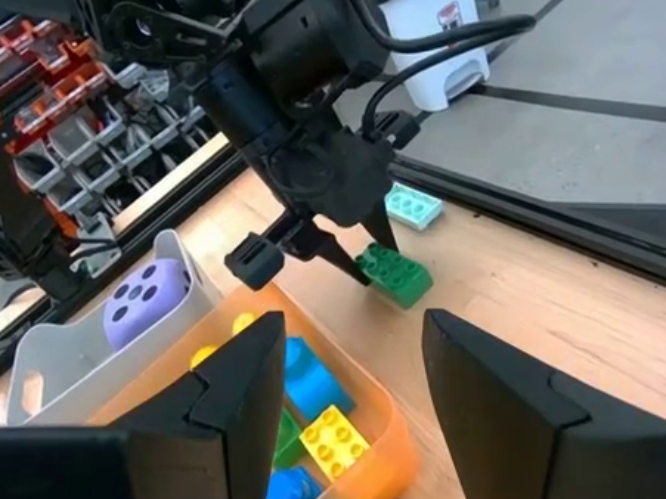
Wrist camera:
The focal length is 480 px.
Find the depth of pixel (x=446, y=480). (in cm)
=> around 27.9 centimetres
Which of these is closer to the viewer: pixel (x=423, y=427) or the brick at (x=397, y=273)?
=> pixel (x=423, y=427)
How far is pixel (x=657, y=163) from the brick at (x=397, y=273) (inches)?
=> around 54.8 inches
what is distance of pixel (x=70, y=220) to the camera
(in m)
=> around 2.038 metres
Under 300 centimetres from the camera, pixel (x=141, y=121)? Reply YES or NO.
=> YES
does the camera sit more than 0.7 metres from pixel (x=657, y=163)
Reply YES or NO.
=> YES
